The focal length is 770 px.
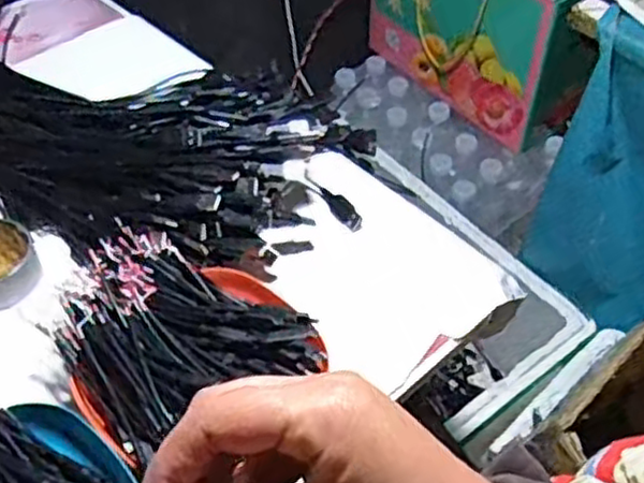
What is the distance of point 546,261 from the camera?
92.0cm

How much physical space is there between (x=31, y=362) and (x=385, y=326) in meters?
0.23

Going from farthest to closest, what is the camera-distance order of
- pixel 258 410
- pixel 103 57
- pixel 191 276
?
pixel 103 57 → pixel 191 276 → pixel 258 410

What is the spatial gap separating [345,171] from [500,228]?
17.64 inches

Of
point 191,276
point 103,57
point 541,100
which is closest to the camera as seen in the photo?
point 191,276

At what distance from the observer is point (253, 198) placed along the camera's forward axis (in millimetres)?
542

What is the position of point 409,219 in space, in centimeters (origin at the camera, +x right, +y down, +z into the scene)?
(6.9, -1.6, 59.7)

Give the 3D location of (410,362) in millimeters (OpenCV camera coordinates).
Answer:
(59, 80, 503)

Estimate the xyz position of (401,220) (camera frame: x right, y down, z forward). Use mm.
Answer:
(63, -15, 597)

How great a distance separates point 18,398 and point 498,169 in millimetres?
725

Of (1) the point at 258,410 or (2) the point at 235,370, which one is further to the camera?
(2) the point at 235,370

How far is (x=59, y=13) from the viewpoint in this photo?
2.597ft

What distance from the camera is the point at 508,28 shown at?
3.164 ft

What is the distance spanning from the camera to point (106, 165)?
1.895 ft

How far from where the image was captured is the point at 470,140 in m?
1.10

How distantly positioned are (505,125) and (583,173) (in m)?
0.24

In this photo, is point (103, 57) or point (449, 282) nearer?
point (449, 282)

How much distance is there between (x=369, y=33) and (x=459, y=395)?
0.56 meters

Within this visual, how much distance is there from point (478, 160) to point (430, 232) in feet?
1.72

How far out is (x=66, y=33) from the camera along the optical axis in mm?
771

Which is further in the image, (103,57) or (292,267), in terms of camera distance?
(103,57)

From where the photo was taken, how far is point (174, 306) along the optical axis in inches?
19.14

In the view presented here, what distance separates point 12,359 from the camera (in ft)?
1.68
